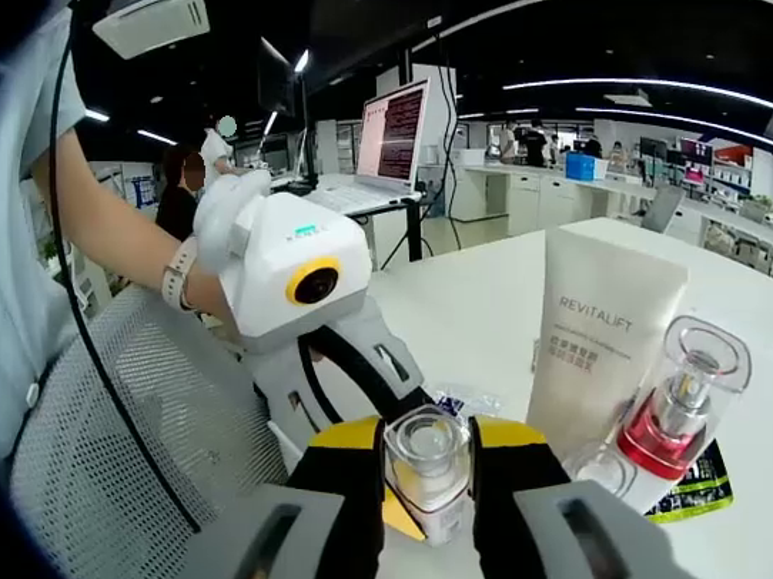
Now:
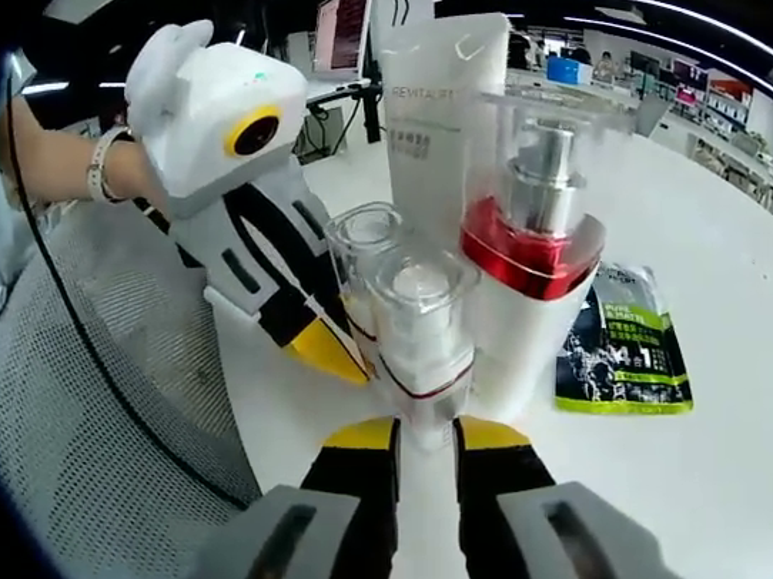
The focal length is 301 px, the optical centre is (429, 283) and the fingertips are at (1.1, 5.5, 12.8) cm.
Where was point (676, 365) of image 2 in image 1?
[718, 469]
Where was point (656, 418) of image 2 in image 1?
[704, 515]
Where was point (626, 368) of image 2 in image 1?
[680, 483]
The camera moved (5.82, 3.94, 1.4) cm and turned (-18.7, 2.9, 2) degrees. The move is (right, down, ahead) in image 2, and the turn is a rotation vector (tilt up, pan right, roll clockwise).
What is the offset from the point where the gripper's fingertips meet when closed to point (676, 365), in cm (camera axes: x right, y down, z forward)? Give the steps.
Match in image 1: (718, 469)
Lens distortion: too large to triangulate
Depth: about 16.7 cm
Right of the camera: about 19.0 cm
Down from the camera: about 6.3 cm
Offset = (right, down, depth) - fingertips = (19.0, 6.3, 16.7) - (1.1, 5.5, 12.8) = (17.9, 0.8, 3.9) cm
Between the fingers? no
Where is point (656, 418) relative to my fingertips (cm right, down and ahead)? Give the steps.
Match in image 1: (704, 515)
Lens distortion: too large to triangulate
Depth: about 14.3 cm
Right of the camera: about 15.2 cm
Down from the camera: about 9.0 cm
Offset = (right, down, depth) - fingertips = (15.2, 9.0, 14.3) - (1.1, 5.5, 12.8) = (14.1, 3.5, 1.5) cm
Between the fingers? no
